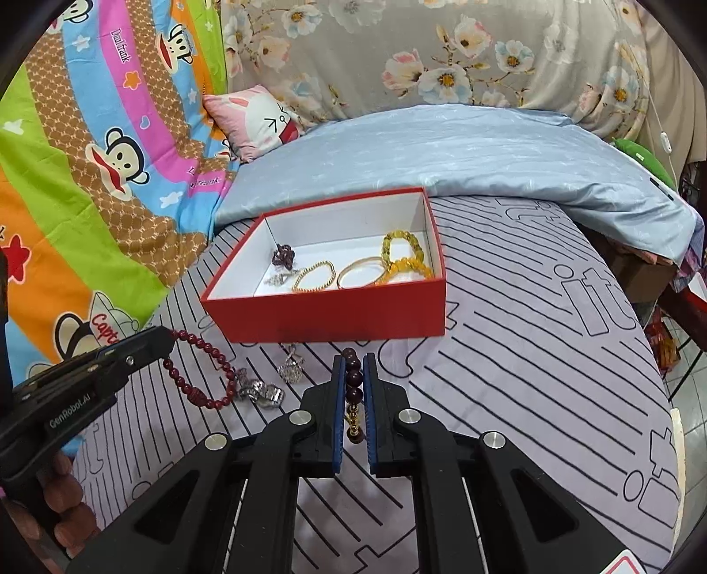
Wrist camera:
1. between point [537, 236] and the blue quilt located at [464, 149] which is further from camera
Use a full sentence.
Of point [537, 236] and the blue quilt located at [464, 149], the more remote from the camera is the blue quilt located at [464, 149].
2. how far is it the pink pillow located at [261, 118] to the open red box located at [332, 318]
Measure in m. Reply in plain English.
Straight-line distance, the pink pillow located at [261, 118] to the open red box located at [332, 318]: 1.000m.
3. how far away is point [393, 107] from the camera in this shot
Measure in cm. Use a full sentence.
In this image, the depth of point [393, 107] is roughly 96.5cm.
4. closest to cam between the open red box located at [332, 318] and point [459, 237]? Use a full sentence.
Between the open red box located at [332, 318] and point [459, 237], the one that comes first in depth is the open red box located at [332, 318].
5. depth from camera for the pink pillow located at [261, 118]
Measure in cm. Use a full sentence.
Measured from the camera, the pink pillow located at [261, 118] is 85.0cm away.
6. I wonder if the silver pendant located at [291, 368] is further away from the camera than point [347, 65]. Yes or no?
no
